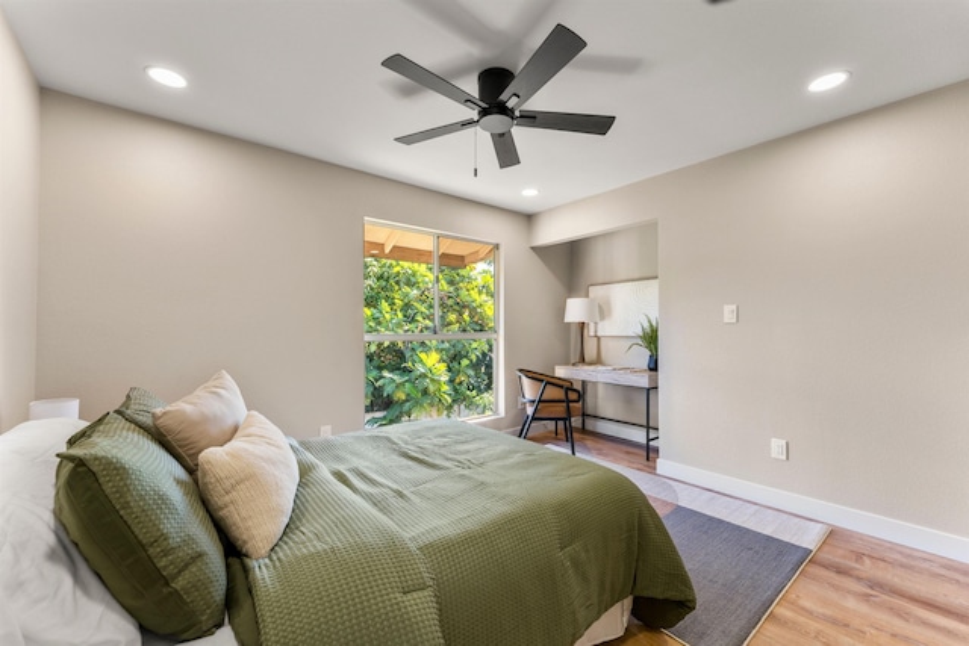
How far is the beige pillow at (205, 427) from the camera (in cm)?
128.0
